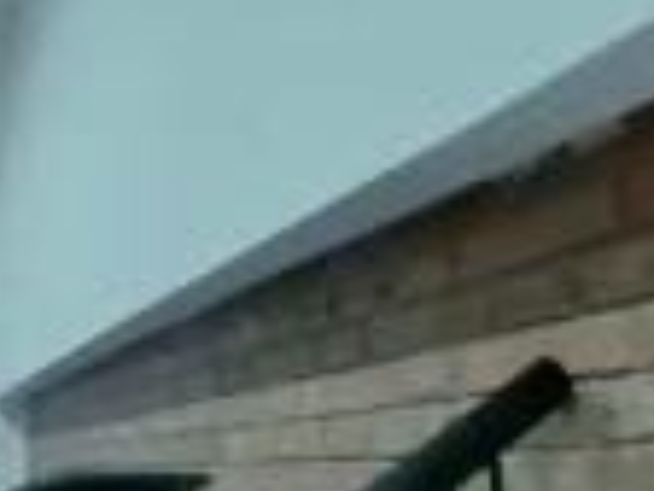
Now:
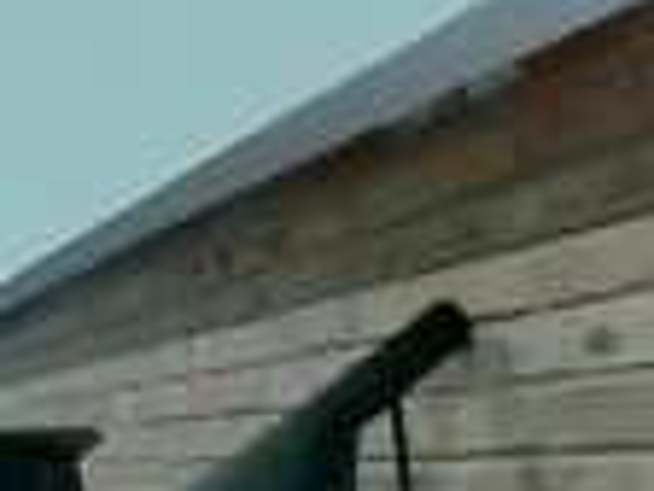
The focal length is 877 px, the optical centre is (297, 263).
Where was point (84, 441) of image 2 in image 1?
[194, 483]
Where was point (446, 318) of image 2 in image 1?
[549, 374]
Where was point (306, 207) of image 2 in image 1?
[414, 258]
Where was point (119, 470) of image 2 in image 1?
out of view
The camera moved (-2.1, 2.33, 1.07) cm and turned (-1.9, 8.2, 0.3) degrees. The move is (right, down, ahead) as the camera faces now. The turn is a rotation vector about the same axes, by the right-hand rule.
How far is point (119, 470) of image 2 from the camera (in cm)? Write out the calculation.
In image 1: out of view, so can't triangulate
Depth by eye ≈ 137.6 cm
